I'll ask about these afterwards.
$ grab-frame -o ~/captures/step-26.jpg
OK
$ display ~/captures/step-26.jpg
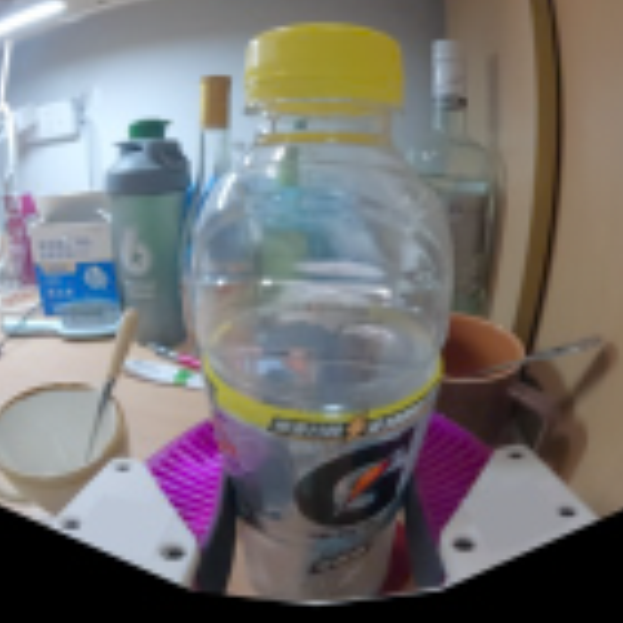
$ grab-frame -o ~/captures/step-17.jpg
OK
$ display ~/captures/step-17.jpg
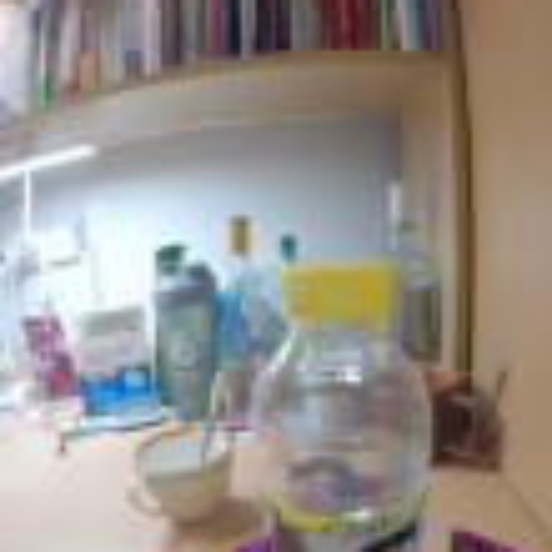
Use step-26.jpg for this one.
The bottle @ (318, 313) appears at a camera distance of 6.9 centimeters.
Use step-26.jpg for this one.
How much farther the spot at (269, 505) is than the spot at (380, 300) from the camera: 2.1 centimeters.
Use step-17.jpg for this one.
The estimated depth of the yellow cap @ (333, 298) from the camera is 14.9 centimeters.
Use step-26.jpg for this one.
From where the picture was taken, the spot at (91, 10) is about 40.4 centimeters away.
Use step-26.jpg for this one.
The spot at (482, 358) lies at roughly 27.7 centimeters from the camera.
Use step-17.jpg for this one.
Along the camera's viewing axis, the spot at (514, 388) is 36.7 centimeters out.
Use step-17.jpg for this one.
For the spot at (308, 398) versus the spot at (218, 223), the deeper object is the spot at (218, 223).
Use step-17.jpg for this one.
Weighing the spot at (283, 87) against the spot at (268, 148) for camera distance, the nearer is the spot at (283, 87).
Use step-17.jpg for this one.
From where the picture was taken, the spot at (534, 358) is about 32.8 centimeters away.
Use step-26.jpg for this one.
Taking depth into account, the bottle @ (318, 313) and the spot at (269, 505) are 5.6 centimeters apart.
